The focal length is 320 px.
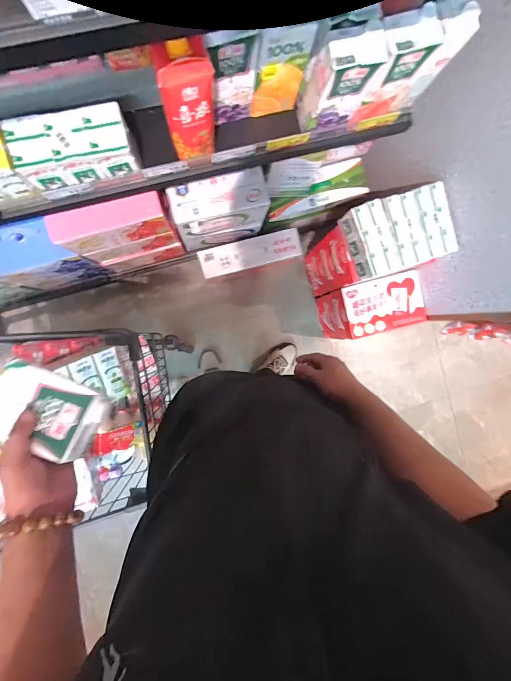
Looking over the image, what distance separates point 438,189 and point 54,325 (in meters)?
1.39

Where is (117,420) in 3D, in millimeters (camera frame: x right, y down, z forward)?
(-306, 177, 711)

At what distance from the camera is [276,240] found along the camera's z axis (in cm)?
110.5

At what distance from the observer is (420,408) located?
1448 millimetres

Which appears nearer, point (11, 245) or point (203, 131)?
point (203, 131)

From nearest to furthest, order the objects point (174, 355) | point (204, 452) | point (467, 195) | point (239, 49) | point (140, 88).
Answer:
point (204, 452)
point (239, 49)
point (140, 88)
point (467, 195)
point (174, 355)

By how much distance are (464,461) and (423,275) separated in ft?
3.12

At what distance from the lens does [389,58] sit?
1.639ft

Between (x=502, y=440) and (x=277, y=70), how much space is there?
5.559 feet

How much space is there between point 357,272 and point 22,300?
1.14 metres

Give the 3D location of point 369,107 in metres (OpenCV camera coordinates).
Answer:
(0.222, -0.454, 0.623)

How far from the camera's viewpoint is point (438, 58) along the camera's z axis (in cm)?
53.9

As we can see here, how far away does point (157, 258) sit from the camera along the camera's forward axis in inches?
44.37

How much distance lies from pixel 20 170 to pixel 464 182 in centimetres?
96.0

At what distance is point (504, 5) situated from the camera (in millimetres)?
593

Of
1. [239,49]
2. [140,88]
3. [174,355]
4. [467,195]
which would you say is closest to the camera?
[239,49]

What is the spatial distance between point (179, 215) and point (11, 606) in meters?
0.81

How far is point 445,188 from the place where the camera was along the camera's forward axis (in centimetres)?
84.8

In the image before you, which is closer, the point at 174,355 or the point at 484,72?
the point at 484,72

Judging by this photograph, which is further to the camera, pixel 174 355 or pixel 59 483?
pixel 174 355

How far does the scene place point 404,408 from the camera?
142.8 cm

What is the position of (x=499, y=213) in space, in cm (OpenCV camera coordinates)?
(56.4, -29.4, 74.0)

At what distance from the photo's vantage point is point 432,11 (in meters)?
0.49
